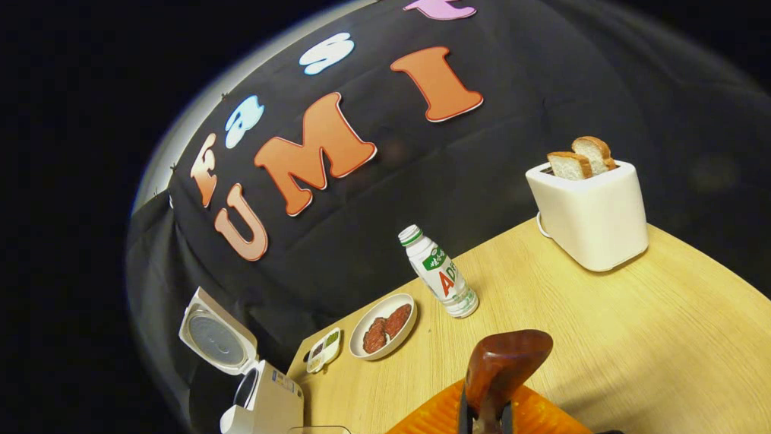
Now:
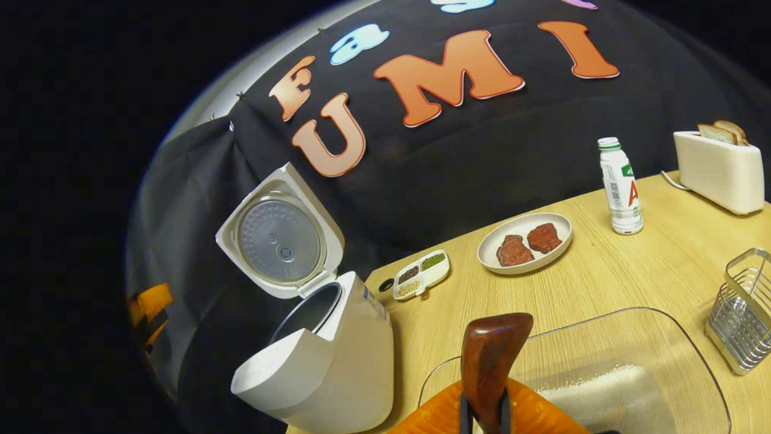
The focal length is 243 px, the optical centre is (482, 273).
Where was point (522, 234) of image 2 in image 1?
[386, 317]
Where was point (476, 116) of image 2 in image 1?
[343, 195]
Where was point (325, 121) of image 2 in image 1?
[232, 210]
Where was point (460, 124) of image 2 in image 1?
[332, 205]
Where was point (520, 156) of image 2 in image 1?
[388, 229]
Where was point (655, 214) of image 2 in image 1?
[499, 285]
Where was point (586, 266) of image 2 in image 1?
[415, 355]
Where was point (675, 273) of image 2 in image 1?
hidden
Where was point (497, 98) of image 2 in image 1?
[354, 173]
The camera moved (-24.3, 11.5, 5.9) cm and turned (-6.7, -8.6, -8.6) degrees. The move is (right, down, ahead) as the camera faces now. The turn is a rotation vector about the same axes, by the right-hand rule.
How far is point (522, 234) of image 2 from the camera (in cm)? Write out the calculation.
Same point in image 1: (386, 317)
Lens distortion: too large to triangulate
Depth ≈ 54.3 cm
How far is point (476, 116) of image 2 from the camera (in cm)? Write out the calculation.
Same point in image 1: (343, 195)
Lens distortion: too large to triangulate
Depth ≈ 51.4 cm
